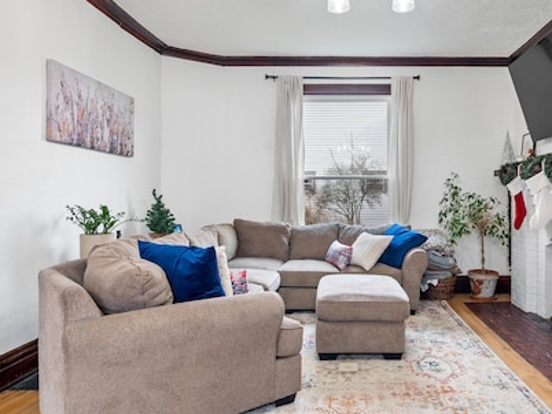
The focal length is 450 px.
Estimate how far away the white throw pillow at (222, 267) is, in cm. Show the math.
Endpoints: (219, 245), (228, 296)
True size ≈ 31.1 cm
Size in the image = √((228 − 219)² + (296 − 245)²) = 52 px
Distance = focal length × true size / size in the image = 450 × 31.1 / 52 = 269.1 cm
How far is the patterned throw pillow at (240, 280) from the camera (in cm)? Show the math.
Endpoints: (237, 270), (241, 294)
True size ≈ 16.9 cm
Size in the image = √((241 − 237)² + (294 − 270)²) = 24 px
Distance = focal length × true size / size in the image = 450 × 16.9 / 24 = 316.9 cm
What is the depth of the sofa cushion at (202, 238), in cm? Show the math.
Endpoints: (187, 239), (218, 237)
True size ≈ 25.5 cm
Size in the image = √((218 − 187)² + (239 − 237)²) = 31 px
Distance = focal length × true size / size in the image = 450 × 25.5 / 31 = 370.2 cm
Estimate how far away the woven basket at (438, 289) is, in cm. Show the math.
Endpoints: (426, 289), (454, 289)
True size ≈ 30.0 cm
Size in the image = 454 − 426 = 28 px
Distance = focal length × true size / size in the image = 450 × 30.0 / 28 = 482.1 cm
